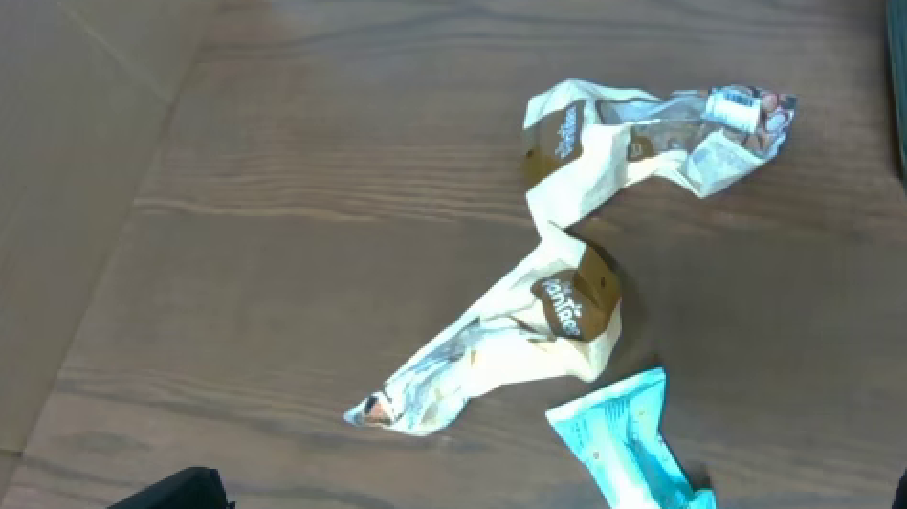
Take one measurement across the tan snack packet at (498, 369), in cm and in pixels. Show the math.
Actual span ≈ 17.6 cm
Endpoints: (429, 433), (610, 268)
Span in the image = √((610 - 429)² + (433 - 268)²) = 245 px
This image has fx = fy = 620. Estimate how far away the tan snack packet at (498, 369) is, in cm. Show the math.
Distance from the camera = focal length · actual span / span in the image = 620 · 17.6 / 245 = 44.5 cm
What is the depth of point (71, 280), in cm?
59.0
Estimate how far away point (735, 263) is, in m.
0.46
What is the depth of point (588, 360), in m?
0.42
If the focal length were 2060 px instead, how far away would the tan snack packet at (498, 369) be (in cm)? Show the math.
Distance from the camera = focal length · actual span / span in the image = 2060 · 17.6 / 245 = 148.0 cm
